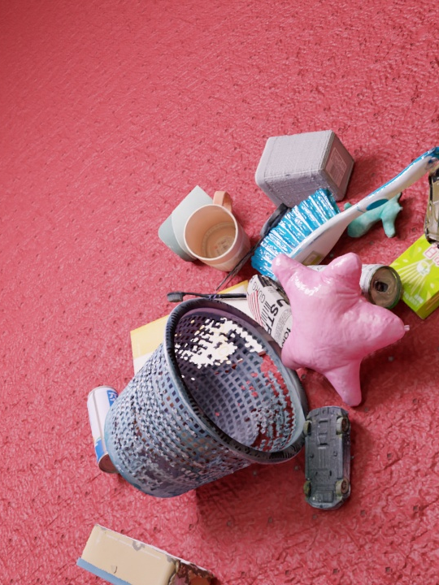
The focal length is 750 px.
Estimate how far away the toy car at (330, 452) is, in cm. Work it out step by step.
Edges: (329, 406), (326, 509)
Actual span across the view ≈ 12.0 cm
Apparent span = √((329 - 326)² + (509 - 406)²) = 103 px
Distance from the camera = focal length × actual span / apparent span = 750 × 12.0 / 103 = 87.4 cm
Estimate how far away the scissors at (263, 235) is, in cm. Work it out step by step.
Edges: (286, 204), (215, 291)
Actual span across the view ≈ 16.8 cm
Apparent span = √((286 - 215)² + (291 - 204)²) = 112 px
Distance from the camera = focal length × actual span / apparent span = 750 × 16.8 / 112 = 112.5 cm
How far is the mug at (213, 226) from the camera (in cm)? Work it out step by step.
Edges: (185, 244), (232, 200)
Actual span across the view ≈ 9.7 cm
Apparent span = √((232 - 185)² + (244 - 200)²) = 64 px
Distance from the camera = focal length × actual span / apparent span = 750 × 9.7 / 64 = 113.7 cm
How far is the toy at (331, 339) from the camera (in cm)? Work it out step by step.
Edges: (350, 252), (350, 406)
Actual span across the view ≈ 18.4 cm
Apparent span = 406 - 252 = 154 px
Distance from the camera = focal length × actual span / apparent span = 750 × 18.4 / 154 = 89.6 cm
